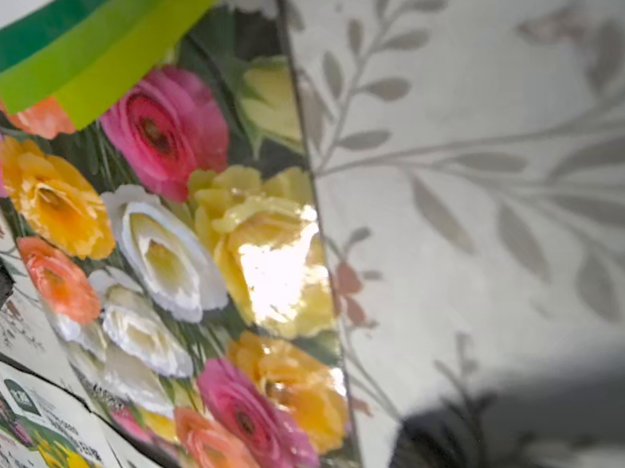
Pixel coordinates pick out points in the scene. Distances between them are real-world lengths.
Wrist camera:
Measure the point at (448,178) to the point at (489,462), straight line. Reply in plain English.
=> The straight-line distance between the point at (448,178) and the point at (489,462) is 48 millimetres.
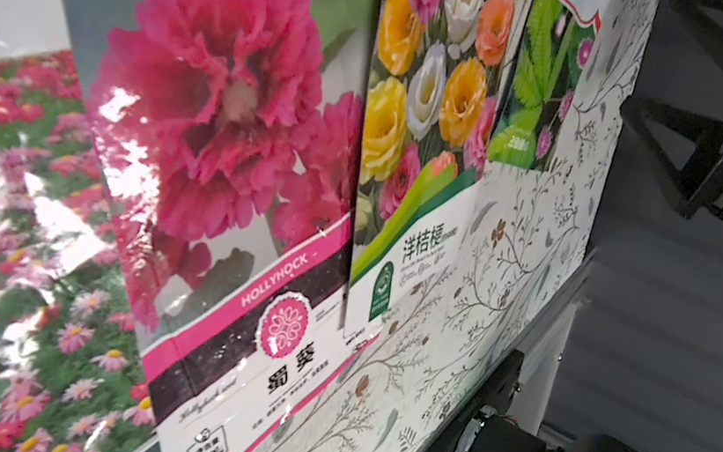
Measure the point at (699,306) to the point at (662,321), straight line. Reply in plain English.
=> The straight-line distance between the point at (699,306) and the point at (662,321) is 45 millimetres.
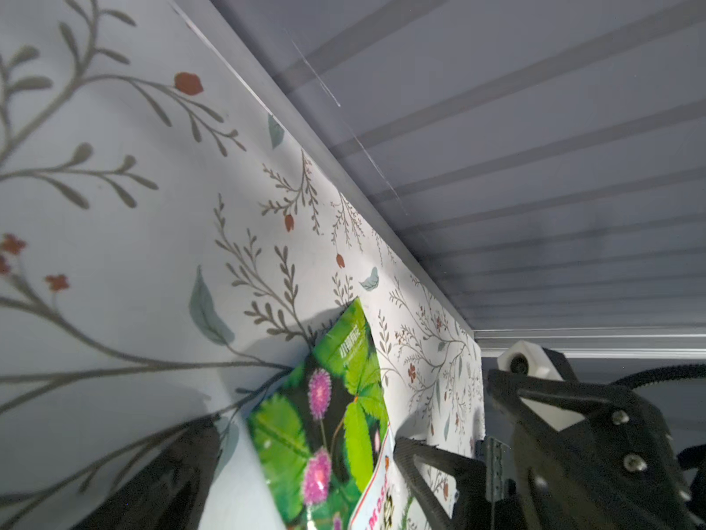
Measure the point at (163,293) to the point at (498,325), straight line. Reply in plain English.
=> The straight-line distance between the point at (163,293) and the point at (498,325) is 543 millimetres.
